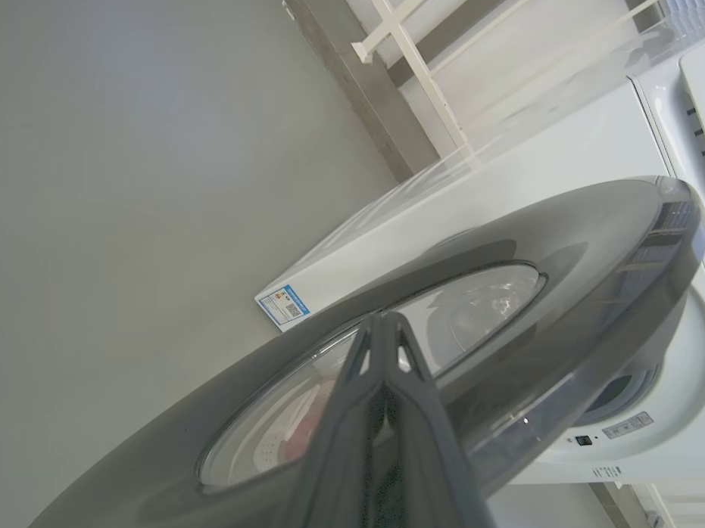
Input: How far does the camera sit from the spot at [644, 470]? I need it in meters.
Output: 0.544
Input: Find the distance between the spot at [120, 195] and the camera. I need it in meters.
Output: 0.618
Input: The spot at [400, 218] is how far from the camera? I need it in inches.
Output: 19.1
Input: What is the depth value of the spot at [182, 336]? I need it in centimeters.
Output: 63.3
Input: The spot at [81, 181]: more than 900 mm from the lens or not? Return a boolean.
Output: false
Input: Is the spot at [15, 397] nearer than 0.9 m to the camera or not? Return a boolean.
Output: true
